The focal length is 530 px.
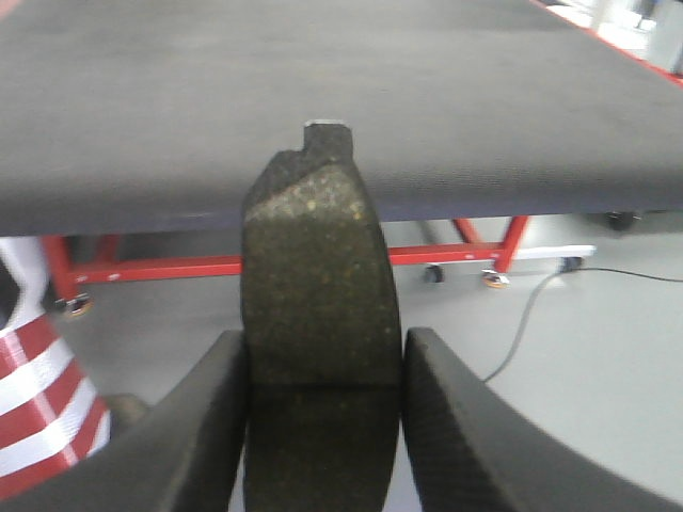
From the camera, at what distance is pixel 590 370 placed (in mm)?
1542

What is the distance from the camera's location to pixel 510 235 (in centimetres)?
164.9

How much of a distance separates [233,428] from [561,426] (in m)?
1.50

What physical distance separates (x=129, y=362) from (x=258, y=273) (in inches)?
59.24

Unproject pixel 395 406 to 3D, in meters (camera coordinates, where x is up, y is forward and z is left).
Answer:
(-0.037, 0.112, -0.014)

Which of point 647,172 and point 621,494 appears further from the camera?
point 647,172

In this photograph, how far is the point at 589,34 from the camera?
121.5 centimetres

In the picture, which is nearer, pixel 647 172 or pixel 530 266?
pixel 647 172

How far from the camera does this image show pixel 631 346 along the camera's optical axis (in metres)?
1.63

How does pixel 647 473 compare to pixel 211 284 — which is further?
pixel 211 284

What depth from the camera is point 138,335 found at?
5.093 feet

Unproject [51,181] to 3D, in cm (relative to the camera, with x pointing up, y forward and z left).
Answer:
(6.3, 63.5, 33.0)

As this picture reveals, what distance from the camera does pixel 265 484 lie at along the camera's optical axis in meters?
0.11

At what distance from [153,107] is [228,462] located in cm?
75.6

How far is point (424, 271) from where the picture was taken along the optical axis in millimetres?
1816

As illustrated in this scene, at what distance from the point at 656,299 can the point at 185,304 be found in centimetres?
158.4

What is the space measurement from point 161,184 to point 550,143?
21.42 inches

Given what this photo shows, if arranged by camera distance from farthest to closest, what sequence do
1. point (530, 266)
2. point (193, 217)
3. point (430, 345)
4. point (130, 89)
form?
1. point (530, 266)
2. point (130, 89)
3. point (193, 217)
4. point (430, 345)

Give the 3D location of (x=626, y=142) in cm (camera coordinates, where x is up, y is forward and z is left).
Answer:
(13.7, 78.4, -44.4)

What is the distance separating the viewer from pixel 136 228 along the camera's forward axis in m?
0.61

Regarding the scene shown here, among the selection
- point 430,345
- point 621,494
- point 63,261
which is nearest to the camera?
point 621,494

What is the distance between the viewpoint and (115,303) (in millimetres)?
1655

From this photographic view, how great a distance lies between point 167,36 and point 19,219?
1.770 feet
